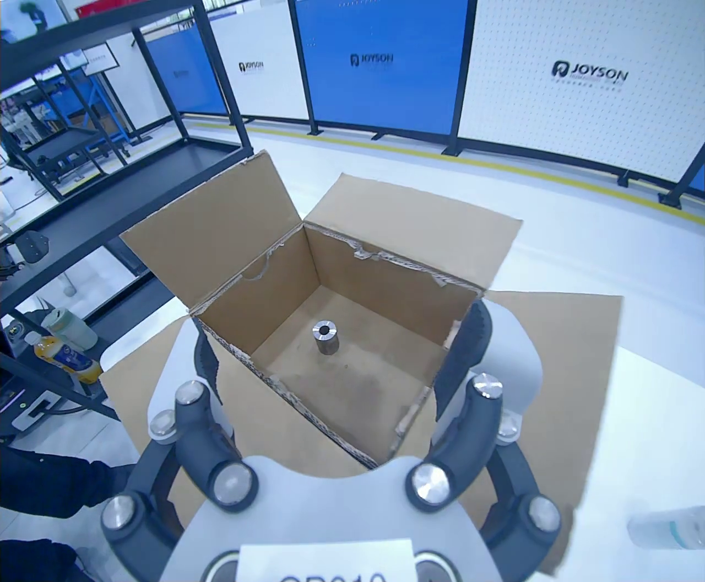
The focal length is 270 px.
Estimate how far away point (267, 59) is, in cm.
251.2
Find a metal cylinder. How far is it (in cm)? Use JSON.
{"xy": [324, 330], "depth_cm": 43.1}
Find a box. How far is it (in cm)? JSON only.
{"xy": [392, 263], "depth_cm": 37.6}
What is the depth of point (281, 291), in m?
0.464
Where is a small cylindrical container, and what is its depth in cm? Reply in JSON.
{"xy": [64, 326], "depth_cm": 77.9}
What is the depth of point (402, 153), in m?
2.291
